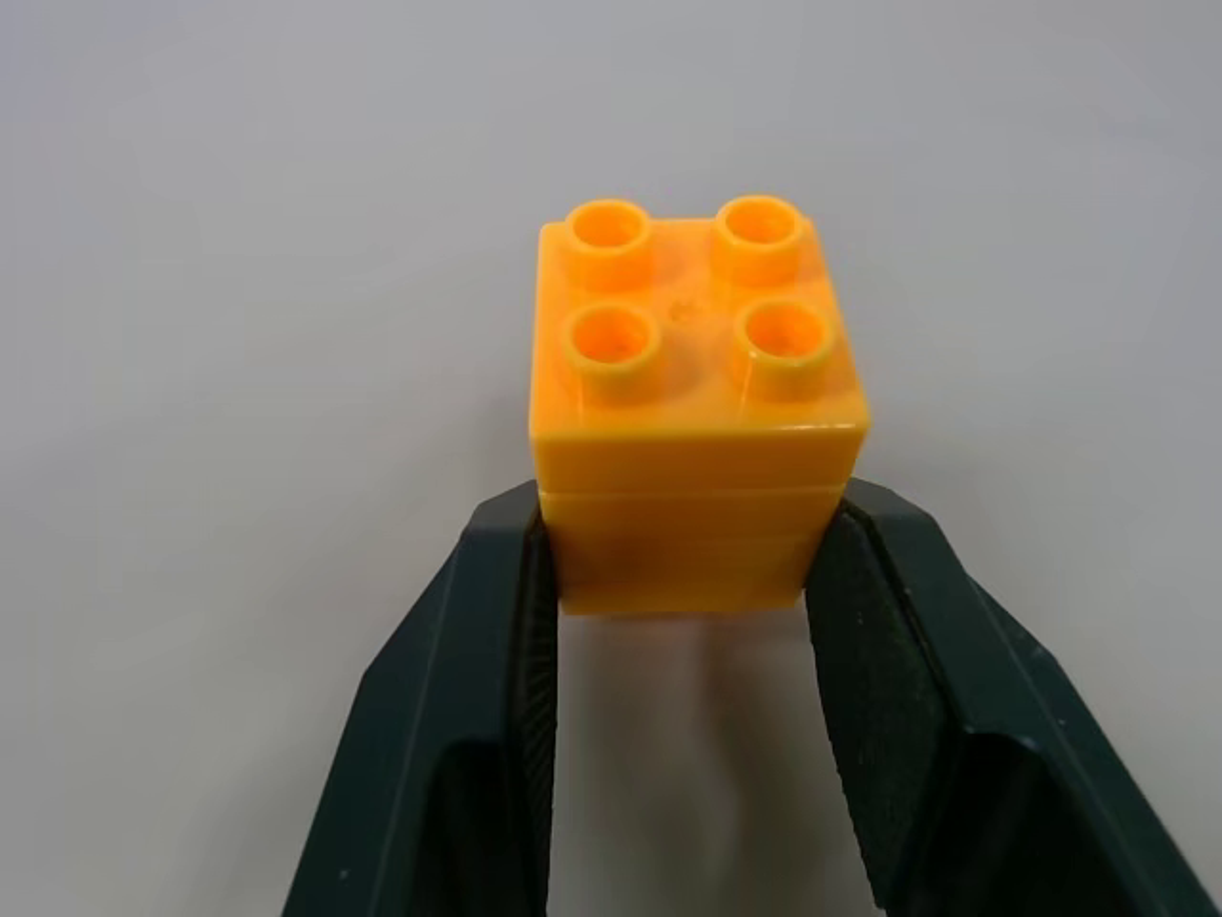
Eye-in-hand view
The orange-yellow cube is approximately 3.2 cm in width.
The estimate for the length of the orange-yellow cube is 4.8 cm.
